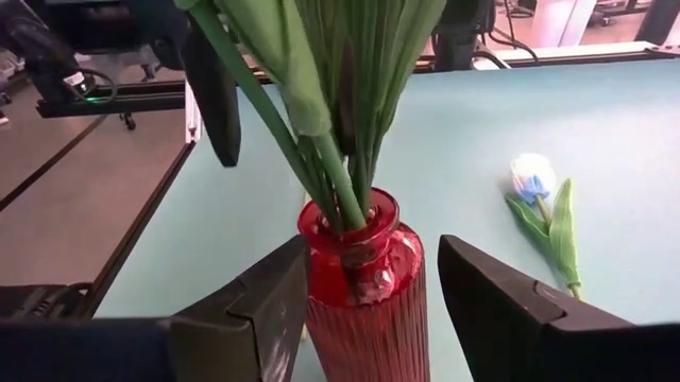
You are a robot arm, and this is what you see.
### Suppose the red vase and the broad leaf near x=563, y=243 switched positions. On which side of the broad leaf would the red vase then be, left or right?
right

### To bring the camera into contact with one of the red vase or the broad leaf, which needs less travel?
the red vase

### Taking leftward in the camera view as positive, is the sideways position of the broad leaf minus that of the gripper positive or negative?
negative

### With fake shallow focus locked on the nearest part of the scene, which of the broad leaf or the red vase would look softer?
the broad leaf

